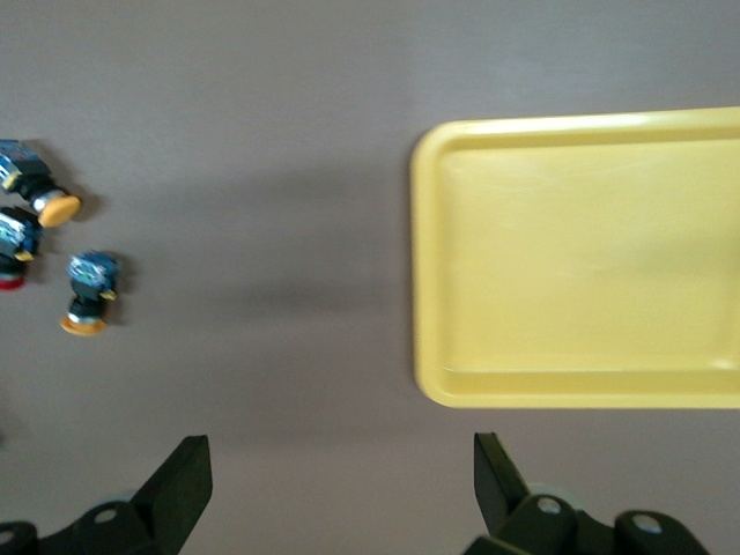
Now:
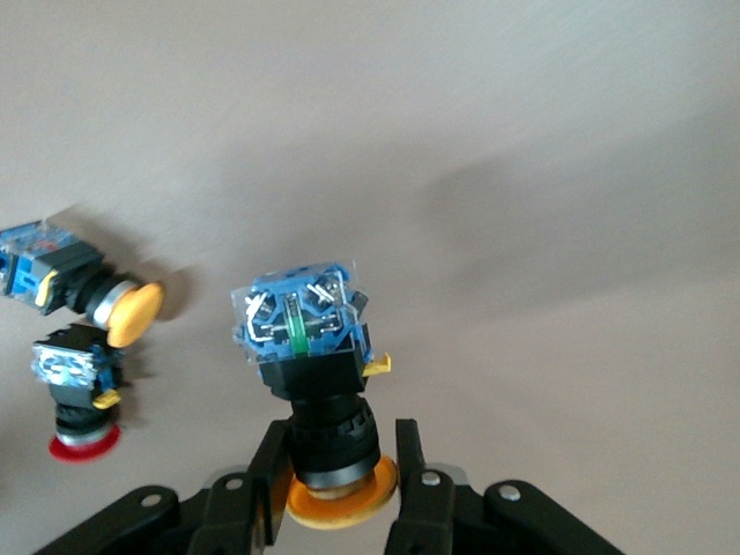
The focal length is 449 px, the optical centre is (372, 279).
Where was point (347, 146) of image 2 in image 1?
[204, 159]
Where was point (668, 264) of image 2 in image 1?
[352, 270]
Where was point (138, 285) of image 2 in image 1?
[65, 194]
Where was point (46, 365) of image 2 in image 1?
out of view
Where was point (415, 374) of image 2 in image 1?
[214, 295]
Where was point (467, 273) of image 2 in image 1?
[252, 245]
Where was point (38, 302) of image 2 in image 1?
[5, 185]
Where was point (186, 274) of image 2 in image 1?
[98, 198]
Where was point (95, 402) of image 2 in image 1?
[16, 255]
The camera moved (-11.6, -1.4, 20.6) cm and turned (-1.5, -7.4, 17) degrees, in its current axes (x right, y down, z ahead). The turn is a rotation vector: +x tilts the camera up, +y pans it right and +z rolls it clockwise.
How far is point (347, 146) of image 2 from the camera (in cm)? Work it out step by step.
Same point in image 1: (204, 159)
Lens distortion: small
Without the rotation = (204, 159) rotated by (1.5, 7.4, -17) degrees = (238, 196)
Parallax in x = 238 - 347 = -109 px
Pixels from centre = 238 - 372 = -134 px
Depth = (focal length × move right - pixels from centre × move ahead) / parallax = (449 × (-11.6) - (-134) × 20.6) / (-109) = (-5208.4 - (-2760.4)) / (-109) = -2448 / (-109) = 22.5 cm
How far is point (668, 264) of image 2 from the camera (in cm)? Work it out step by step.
Same point in image 1: (352, 270)
Lens distortion: small
Without the rotation = (352, 270) rotated by (1.5, 7.4, -17) degrees = (406, 256)
Parallax in x = 406 - 668 = -262 px
Pixels from centre = 406 - 372 = 34 px
Depth = (focal length × move right - pixels from centre × move ahead) / parallax = (449 × (-11.6) - 34 × 20.6) / (-262) = (-5208.4 - 700.4) / (-262) = -5908.8 / (-262) = 22.6 cm
